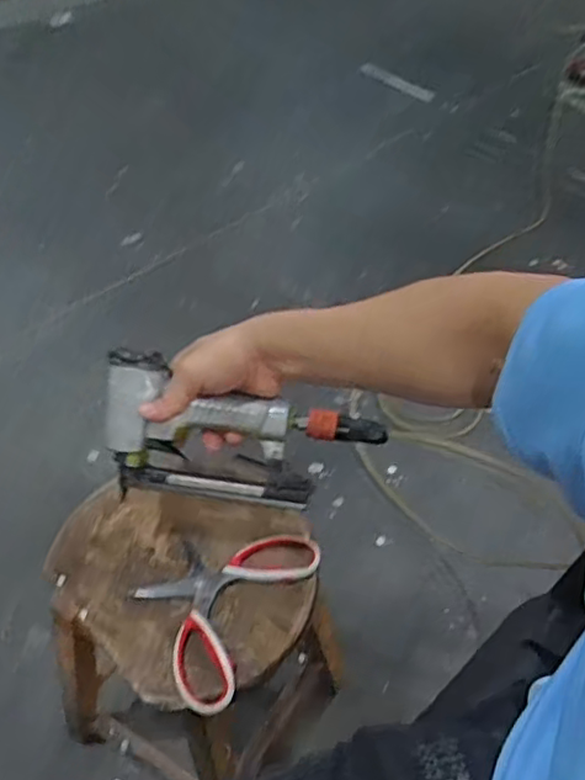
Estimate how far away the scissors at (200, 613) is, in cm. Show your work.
Edges: (307, 536), (191, 712)
Physical size across the view ≈ 20.5 cm
Apparent size = √((307 − 191)² + (712 − 536)²) = 211 px
Focal length ≈ 690 px
Depth = focal length × physical size / apparent size = 690 × 20.5 / 211 = 67.0 cm
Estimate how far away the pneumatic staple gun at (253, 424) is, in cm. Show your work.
Edges: (105, 418), (388, 439)
Physical size across the view ≈ 26.4 cm
Apparent size = √((388 − 105)² + (439 − 418)²) = 284 px
Depth = focal length × physical size / apparent size = 690 × 26.4 / 284 = 64.1 cm
